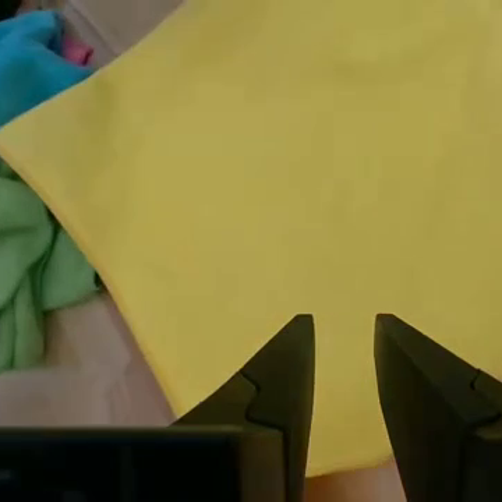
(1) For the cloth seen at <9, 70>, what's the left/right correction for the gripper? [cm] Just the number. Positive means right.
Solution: -25.8
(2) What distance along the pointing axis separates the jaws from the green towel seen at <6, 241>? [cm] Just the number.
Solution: 24.6
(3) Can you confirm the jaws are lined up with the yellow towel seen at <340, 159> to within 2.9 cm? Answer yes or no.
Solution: Yes
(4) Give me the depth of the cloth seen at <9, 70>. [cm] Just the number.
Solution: 36.8
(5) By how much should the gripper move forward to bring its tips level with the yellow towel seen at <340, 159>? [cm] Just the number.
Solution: 16.4
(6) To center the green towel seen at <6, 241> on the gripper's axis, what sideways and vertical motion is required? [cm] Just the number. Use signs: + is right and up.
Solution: (-25.5, -6.2)
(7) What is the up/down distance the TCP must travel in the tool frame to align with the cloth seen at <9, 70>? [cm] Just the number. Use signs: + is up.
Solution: +6.8
